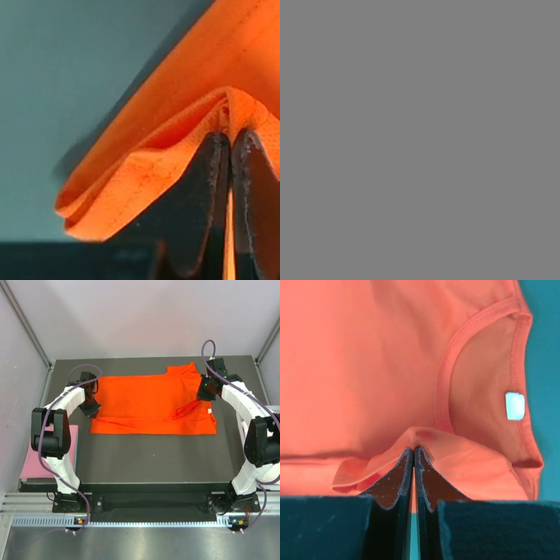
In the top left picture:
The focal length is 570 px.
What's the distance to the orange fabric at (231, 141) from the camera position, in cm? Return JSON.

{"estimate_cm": 13.8}

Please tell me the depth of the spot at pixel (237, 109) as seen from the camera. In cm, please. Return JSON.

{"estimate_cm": 15.2}

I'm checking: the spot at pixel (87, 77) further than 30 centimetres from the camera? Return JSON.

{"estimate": false}

